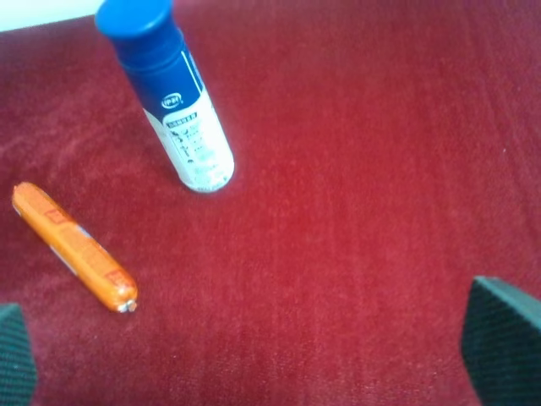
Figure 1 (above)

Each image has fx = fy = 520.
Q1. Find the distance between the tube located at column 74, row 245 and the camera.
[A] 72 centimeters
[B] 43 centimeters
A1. B

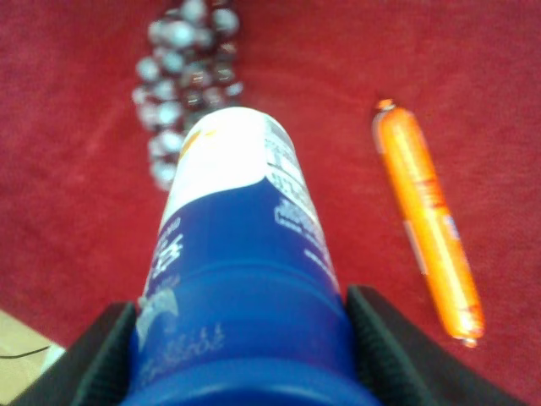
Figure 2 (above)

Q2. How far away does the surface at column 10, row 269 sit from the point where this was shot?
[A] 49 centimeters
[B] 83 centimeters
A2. A

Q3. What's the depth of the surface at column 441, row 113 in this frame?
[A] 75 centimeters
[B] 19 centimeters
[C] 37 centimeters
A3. C

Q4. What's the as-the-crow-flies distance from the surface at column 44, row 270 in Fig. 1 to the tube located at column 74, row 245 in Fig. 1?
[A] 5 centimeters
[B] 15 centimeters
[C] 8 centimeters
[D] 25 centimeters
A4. A

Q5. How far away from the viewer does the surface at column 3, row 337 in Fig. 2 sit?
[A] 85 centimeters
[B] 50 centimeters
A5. B

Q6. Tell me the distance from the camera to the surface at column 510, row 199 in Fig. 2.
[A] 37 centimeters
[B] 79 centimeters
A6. A

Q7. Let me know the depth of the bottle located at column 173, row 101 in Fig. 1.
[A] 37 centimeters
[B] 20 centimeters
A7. A

